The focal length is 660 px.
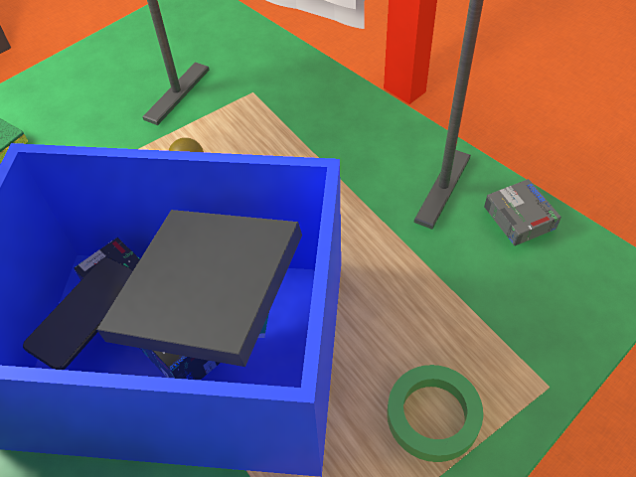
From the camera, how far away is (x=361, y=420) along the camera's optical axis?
2.671ft

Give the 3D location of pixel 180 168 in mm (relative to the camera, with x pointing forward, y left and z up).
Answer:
(795, 164, 84)

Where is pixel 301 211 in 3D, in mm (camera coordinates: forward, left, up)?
(839, 21, 35)

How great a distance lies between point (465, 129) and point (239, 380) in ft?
5.095

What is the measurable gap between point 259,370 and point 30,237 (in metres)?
0.335

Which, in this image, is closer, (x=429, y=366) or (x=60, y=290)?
(x=429, y=366)

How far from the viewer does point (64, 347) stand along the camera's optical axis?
793 mm

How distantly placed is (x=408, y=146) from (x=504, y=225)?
21.6cm

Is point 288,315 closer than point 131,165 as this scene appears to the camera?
No

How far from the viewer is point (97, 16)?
8.600 ft

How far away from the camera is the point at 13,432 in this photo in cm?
75.2

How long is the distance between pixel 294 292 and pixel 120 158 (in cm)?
29.5

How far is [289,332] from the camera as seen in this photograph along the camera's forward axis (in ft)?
2.909

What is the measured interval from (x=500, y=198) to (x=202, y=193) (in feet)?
1.442

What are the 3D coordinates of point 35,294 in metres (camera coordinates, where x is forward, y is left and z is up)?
(0.860, 0.365, -0.073)

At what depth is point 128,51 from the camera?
1.259 m

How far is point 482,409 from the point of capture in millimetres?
792

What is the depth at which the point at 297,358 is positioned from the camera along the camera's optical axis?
864 millimetres

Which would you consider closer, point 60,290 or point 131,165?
point 131,165

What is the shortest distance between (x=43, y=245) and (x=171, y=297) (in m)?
0.270

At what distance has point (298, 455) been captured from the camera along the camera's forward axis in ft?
2.368
